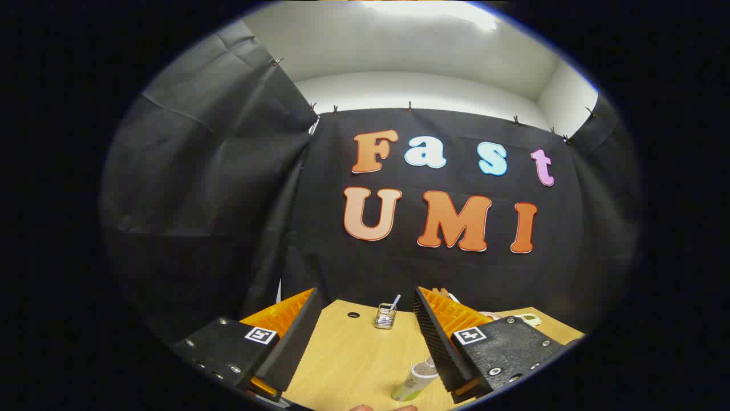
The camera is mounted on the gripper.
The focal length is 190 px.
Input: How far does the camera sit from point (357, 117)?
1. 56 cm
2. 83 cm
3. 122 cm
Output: 3. 122 cm
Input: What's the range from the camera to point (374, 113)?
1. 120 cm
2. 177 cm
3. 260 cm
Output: 1. 120 cm
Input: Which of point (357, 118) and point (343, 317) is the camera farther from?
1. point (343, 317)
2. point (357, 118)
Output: 2. point (357, 118)
